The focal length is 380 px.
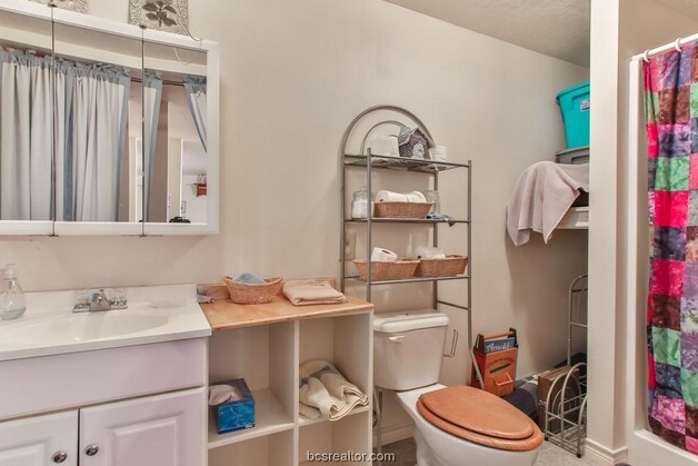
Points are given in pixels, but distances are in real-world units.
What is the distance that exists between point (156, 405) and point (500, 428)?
3.84ft

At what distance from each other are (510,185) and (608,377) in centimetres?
120

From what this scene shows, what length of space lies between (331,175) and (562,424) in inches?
72.4

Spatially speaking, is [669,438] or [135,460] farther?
[669,438]

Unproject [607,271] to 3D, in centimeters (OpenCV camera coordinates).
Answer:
(127, 19, 186)

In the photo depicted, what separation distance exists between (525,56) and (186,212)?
7.66 feet

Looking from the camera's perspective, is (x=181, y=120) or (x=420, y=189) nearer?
(x=181, y=120)

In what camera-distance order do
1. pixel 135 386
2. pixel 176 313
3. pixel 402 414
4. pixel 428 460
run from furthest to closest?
pixel 402 414 → pixel 428 460 → pixel 176 313 → pixel 135 386

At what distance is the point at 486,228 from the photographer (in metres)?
2.35

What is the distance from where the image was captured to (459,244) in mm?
2268

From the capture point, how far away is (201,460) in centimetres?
119

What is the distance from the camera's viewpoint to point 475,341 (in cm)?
230

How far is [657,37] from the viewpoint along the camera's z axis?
1975mm

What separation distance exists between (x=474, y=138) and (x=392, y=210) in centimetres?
92

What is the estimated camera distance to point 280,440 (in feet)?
5.06

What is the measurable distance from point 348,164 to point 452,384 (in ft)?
4.62

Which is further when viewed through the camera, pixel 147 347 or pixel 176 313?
pixel 176 313

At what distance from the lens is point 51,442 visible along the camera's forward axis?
101 centimetres

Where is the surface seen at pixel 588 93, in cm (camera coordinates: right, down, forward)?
(151, -88, 237)

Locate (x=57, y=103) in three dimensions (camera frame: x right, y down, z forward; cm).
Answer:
(-104, -46, 135)

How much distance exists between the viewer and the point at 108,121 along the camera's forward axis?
1.43 metres

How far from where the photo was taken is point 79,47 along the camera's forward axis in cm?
137

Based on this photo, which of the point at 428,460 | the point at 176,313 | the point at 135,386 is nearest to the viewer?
the point at 135,386
